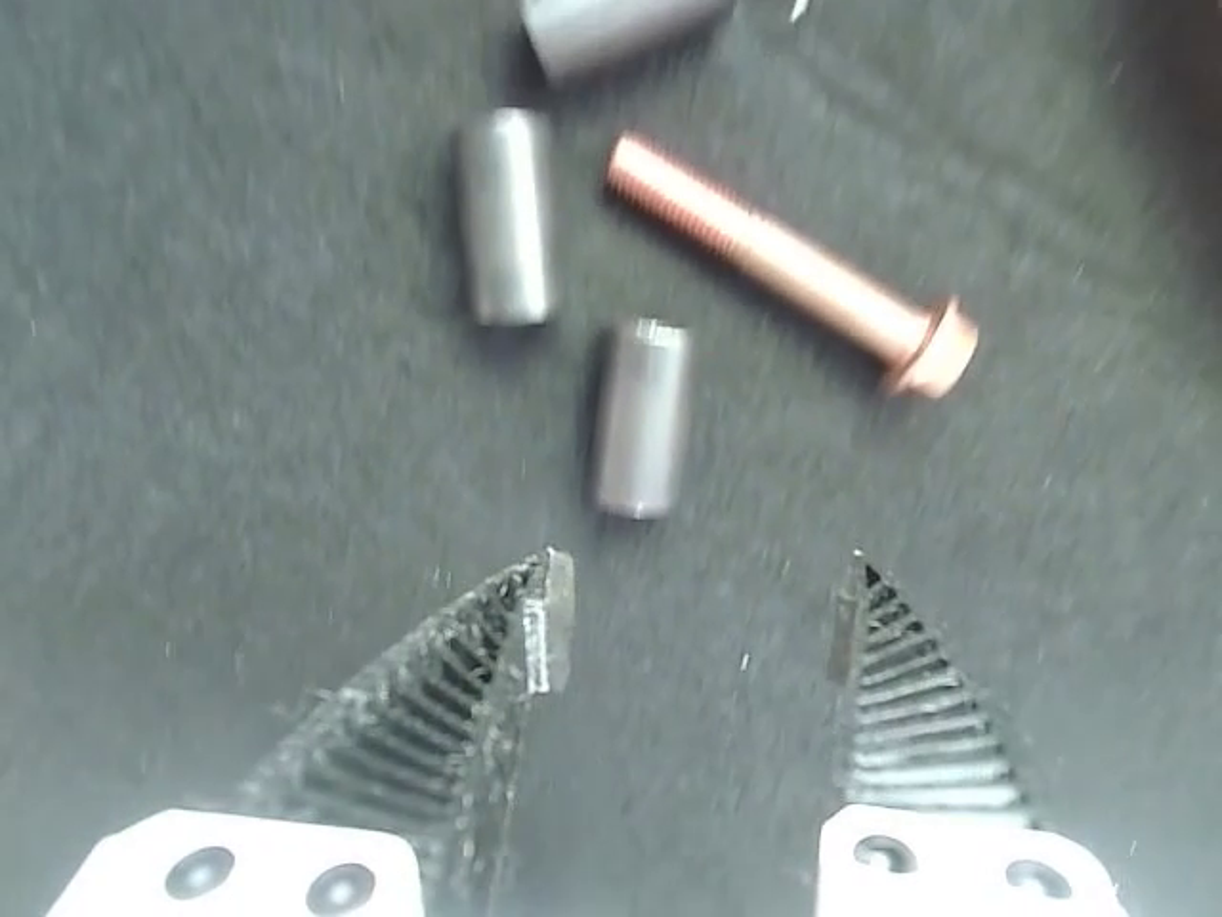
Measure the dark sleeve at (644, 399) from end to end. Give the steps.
Real size ≈ 4.2 cm
Edges: (628, 518), (655, 319)
Apparent size = √((655 - 628)² + (518 - 319)²) = 201 px
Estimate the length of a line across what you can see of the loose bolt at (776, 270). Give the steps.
Real size ≈ 7.7 cm
Edges: (608, 184), (965, 367)
Apparent size = √((965 - 608)² + (367 - 184)²) = 401 px
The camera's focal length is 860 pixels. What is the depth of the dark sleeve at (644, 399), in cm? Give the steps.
Distance from the camera = focal length · real size / apparent size = 860 · 4.2 / 201 = 18.0 cm
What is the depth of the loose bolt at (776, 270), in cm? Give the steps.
Distance from the camera = focal length · real size / apparent size = 860 · 7.7 / 401 = 16.5 cm
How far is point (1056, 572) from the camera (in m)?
0.189
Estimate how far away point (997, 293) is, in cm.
17.6
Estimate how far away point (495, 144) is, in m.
0.153
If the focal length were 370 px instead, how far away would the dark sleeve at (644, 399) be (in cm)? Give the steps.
Distance from the camera = focal length · real size / apparent size = 370 · 4.2 / 201 = 7.7 cm
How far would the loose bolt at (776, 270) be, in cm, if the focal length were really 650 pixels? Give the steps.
Distance from the camera = focal length · real size / apparent size = 650 · 7.7 / 401 = 12.5 cm
